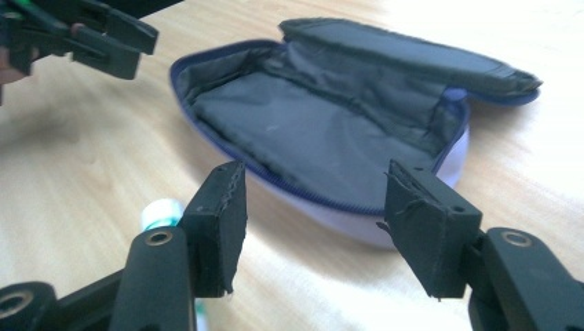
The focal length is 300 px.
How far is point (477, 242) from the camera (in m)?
0.070
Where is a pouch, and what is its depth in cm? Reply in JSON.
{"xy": [327, 102], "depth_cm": 25.1}
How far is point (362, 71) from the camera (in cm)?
24.3
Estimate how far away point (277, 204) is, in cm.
19.6
